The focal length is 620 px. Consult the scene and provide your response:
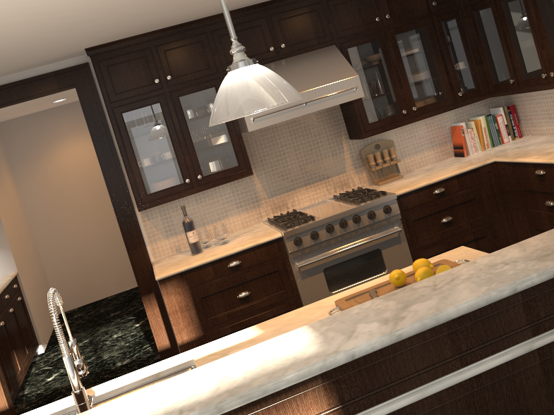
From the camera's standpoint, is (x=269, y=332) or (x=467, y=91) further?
(x=467, y=91)

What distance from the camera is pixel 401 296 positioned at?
2099mm

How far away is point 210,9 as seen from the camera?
431 cm

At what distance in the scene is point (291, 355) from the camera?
1901 millimetres

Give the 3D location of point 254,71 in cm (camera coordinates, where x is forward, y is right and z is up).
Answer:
(189, -7, 42)

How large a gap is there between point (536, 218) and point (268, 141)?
212 cm

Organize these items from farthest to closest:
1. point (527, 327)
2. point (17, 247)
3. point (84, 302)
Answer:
point (84, 302) → point (17, 247) → point (527, 327)

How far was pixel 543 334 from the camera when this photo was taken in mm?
1971

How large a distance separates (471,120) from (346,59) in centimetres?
134

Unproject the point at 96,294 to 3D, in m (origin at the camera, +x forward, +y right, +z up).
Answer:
(8.34, -2.37, -1.14)

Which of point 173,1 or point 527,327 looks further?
point 173,1

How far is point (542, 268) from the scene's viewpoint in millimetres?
1967

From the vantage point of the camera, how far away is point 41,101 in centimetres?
695

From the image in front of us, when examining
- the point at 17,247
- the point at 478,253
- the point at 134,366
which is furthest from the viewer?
the point at 17,247

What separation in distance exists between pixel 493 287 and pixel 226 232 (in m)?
2.97

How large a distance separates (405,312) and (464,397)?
0.97 ft

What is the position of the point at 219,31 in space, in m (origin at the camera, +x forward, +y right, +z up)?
(4.61, -0.44, 1.34)

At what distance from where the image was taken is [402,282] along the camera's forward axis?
2.64 meters

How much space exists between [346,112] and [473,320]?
3.39 metres

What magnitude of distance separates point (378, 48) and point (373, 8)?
0.33 m

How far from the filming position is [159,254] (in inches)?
196

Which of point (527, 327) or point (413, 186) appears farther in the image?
point (413, 186)

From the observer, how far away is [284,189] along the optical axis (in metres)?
5.16
